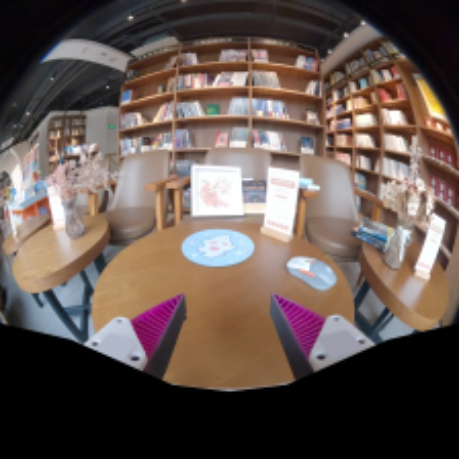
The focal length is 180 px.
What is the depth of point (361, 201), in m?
2.436
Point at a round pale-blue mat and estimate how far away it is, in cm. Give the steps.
Pixel: (218, 246)
Edge pixels: (181, 247), (253, 247)
Apparent size = 253 - 181 = 72 px
Real size: about 20.0 cm
Distance from the camera = focal length * real size / apparent size = 180 * 20.0 / 72 = 50.0 cm
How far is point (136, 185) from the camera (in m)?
1.158
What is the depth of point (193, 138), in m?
2.037
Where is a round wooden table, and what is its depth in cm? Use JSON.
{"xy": [226, 287], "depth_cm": 35.1}
